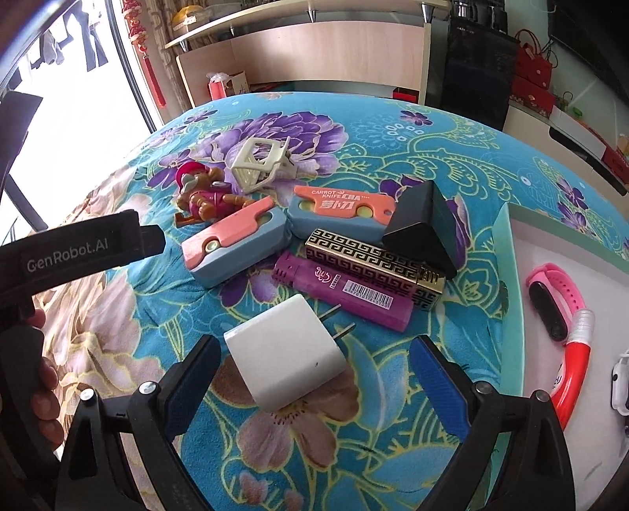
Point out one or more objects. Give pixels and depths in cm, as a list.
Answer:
- tray (511, 283): 10.2 cm
- white charger (289, 356): 9.4 cm

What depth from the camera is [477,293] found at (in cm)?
12.6

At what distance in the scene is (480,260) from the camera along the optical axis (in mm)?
140

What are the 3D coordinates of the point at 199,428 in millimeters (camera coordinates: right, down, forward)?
(-60, 83, 96)

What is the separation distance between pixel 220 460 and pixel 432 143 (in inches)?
12.62

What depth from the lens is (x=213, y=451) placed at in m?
0.089

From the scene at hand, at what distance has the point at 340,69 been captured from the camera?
1005 millimetres

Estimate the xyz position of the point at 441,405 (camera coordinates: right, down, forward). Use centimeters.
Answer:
(4.9, 5.2, 7.2)

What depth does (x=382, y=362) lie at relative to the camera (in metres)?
0.111

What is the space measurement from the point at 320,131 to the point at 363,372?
0.250 metres

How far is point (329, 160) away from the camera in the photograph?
0.208 m

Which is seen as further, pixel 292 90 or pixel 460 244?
pixel 292 90

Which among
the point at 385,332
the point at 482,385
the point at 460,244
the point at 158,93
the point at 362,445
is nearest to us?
the point at 482,385

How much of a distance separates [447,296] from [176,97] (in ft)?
5.302

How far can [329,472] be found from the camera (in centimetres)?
8.2

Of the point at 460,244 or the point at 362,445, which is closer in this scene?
the point at 362,445

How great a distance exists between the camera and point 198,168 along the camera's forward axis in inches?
6.83

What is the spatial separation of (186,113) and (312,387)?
0.563 m
